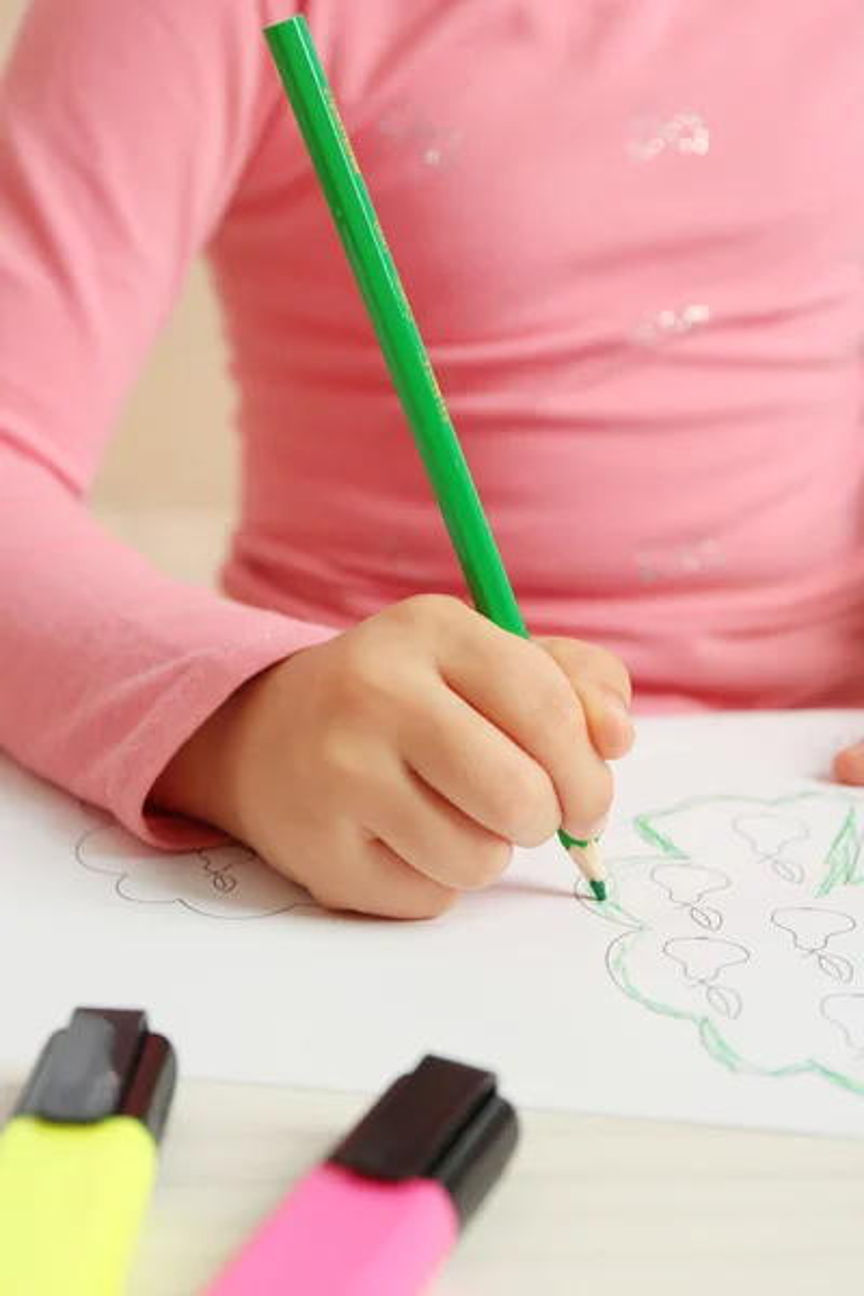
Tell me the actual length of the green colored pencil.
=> 6.7 inches
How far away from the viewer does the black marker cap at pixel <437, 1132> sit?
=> 12.5 inches
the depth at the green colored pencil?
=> 16.0 inches
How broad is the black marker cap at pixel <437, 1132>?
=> 1.0 inches
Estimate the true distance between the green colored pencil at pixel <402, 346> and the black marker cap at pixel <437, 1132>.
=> 6.1 inches
